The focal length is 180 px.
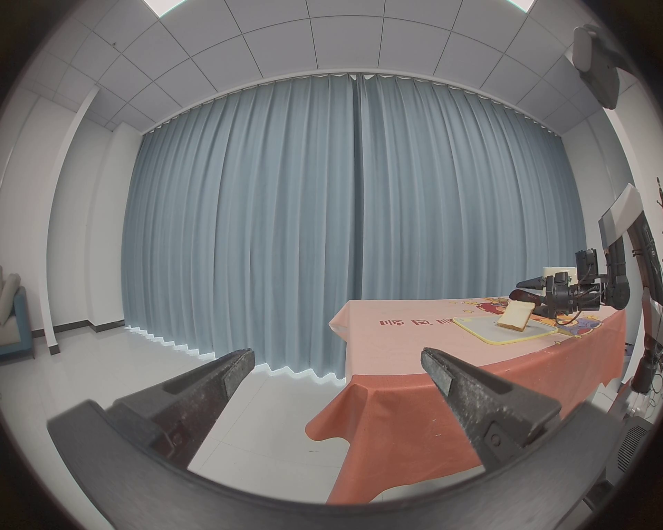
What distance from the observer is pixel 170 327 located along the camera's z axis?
1.426 metres

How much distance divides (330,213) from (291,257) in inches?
17.34

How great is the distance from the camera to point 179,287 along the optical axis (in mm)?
1416

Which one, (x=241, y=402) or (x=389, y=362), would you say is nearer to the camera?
(x=389, y=362)

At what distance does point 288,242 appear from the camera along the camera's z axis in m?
1.347

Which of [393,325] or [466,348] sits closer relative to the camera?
[466,348]

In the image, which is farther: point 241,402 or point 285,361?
point 285,361

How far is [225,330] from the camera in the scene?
54.60 inches

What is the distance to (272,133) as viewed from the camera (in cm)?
135.4

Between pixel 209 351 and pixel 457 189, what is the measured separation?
8.642 feet

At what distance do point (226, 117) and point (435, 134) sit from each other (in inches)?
81.92

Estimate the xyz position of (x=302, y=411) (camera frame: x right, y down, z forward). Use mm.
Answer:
(-183, 946, 946)

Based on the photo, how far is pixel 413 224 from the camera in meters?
1.260

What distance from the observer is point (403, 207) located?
1291 millimetres

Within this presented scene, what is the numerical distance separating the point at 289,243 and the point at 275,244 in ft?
0.378

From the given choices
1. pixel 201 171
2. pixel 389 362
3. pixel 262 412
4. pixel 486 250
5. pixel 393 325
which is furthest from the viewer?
pixel 201 171

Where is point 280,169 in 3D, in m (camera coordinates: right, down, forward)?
(-0.405, -0.758, 1.313)

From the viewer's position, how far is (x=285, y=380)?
1.261m

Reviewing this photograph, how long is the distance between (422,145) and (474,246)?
37.12 inches

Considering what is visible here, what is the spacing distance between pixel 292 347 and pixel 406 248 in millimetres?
1179

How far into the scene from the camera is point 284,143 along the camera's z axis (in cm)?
132.1

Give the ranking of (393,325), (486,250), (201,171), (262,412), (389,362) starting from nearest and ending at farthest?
(389,362) < (393,325) < (262,412) < (486,250) < (201,171)

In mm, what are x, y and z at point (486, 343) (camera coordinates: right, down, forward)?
(312, 161, 272)
